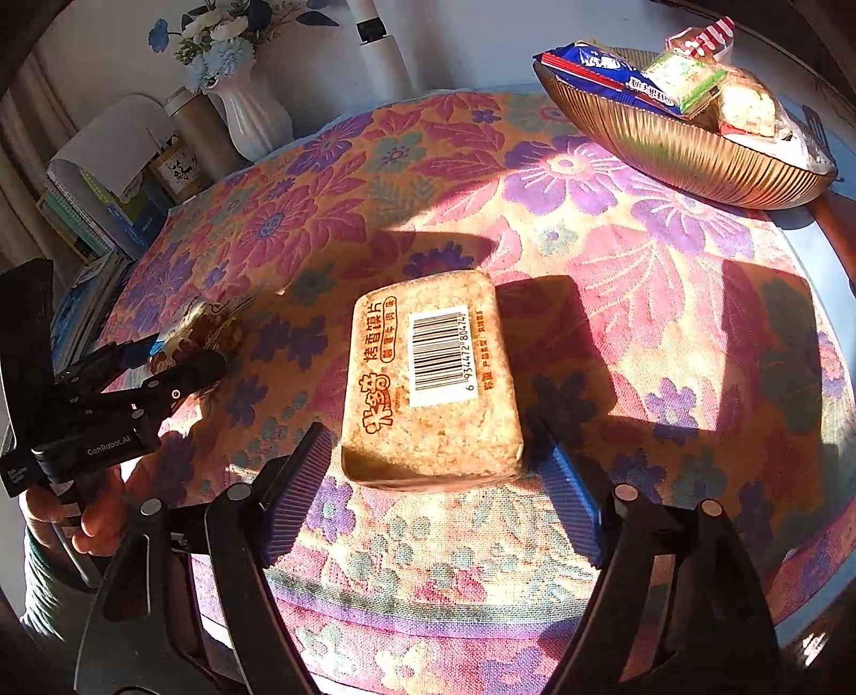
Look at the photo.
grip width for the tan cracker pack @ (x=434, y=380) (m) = 0.05
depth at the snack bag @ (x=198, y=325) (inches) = 7
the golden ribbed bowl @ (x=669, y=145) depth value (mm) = 121
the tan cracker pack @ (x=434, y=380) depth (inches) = 4
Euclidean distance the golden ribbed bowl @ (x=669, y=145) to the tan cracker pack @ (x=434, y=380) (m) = 0.18
